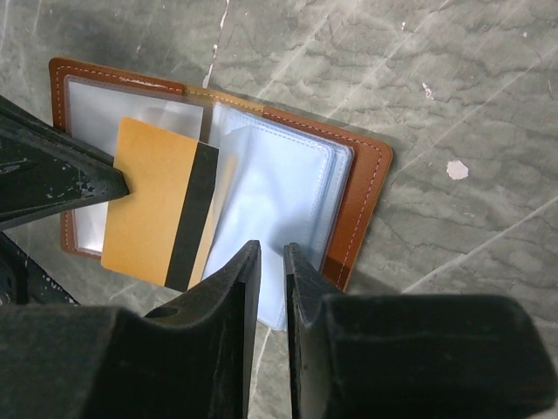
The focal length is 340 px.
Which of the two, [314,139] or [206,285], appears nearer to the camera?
[206,285]

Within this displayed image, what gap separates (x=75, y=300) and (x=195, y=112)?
21.3 cm

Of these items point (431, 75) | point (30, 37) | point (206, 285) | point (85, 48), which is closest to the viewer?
point (206, 285)

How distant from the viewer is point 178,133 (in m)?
0.167

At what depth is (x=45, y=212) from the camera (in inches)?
5.95

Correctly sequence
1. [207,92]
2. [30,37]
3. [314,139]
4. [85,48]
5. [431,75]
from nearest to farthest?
[431,75] < [314,139] < [207,92] < [85,48] < [30,37]

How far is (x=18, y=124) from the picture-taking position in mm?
141

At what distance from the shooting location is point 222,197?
164 millimetres

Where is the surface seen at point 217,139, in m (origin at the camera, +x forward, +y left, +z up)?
(0.161, 0.032, 0.032)

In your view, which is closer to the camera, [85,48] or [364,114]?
[364,114]

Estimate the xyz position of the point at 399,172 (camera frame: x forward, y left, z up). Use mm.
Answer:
(133, -44, 13)

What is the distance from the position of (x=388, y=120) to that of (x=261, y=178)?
0.058 meters

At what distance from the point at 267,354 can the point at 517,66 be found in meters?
0.174

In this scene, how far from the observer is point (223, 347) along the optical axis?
67 mm

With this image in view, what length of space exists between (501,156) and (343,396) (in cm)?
11.6

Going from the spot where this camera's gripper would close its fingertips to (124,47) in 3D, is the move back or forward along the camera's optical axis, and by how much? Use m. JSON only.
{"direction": "forward", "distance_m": 0.035}

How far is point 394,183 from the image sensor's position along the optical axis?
0.443ft

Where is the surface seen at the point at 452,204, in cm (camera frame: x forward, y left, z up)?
(12.7, -6.2, 0.1)

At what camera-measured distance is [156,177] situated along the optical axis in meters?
0.161

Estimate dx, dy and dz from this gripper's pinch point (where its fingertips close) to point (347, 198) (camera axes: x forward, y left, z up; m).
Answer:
(-0.009, -0.028, 0.020)

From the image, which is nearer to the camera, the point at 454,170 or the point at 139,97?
the point at 454,170

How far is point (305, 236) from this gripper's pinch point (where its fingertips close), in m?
0.012

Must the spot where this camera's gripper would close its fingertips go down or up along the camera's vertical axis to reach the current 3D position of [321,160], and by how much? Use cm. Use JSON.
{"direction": "up", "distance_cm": 3.6}

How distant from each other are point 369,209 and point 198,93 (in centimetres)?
9.6

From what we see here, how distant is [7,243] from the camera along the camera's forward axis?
30.9 centimetres

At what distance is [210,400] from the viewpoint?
0.214ft
